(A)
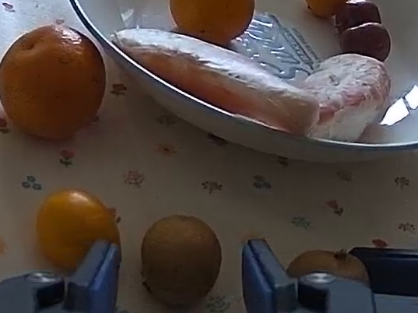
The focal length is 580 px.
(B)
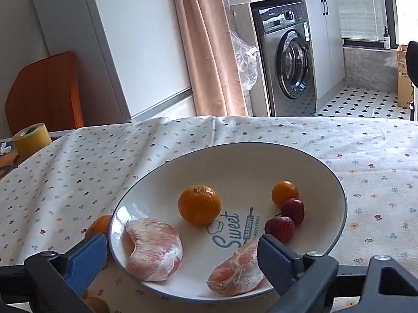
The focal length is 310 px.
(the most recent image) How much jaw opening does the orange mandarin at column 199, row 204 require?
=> A grasp on the orange mandarin at column 199, row 204 requires a jaw opening of about 39 mm.
